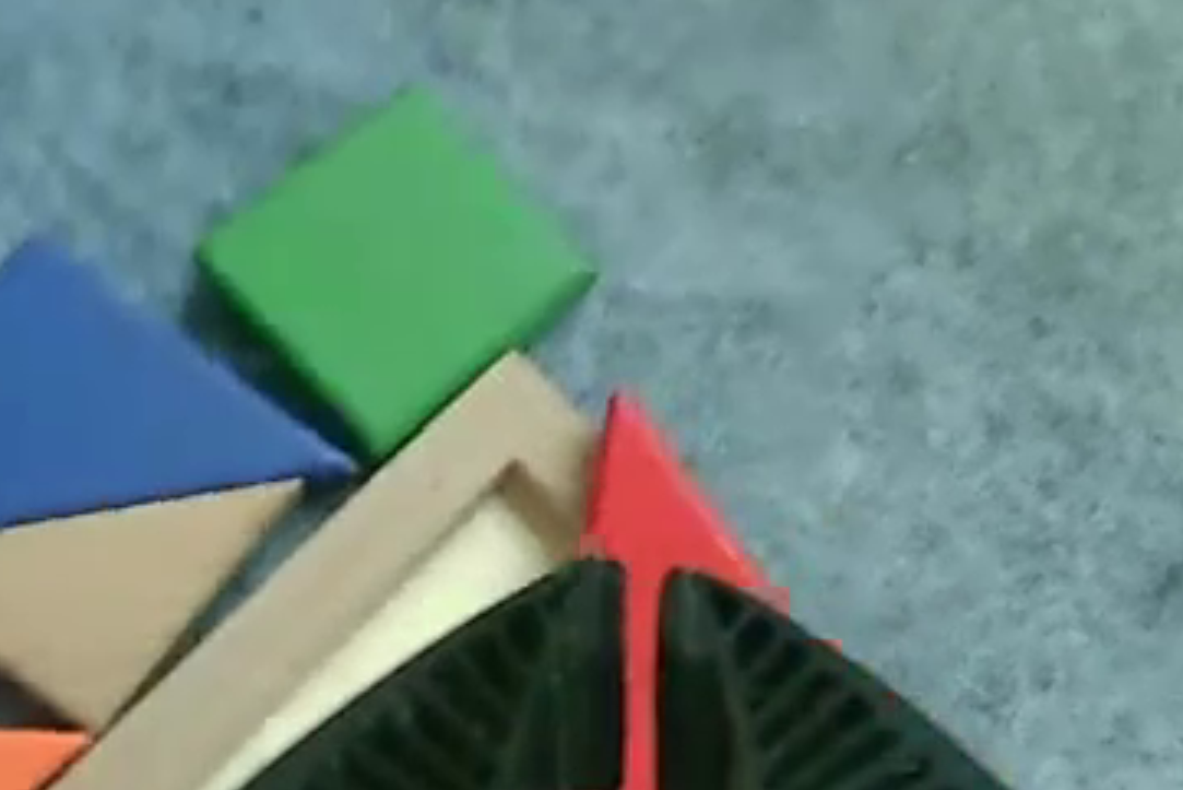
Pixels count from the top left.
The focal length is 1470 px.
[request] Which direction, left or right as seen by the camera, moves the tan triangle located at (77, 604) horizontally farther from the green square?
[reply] Left.
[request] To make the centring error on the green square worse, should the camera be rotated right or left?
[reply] Right.
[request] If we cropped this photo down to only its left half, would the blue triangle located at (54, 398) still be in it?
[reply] Yes.
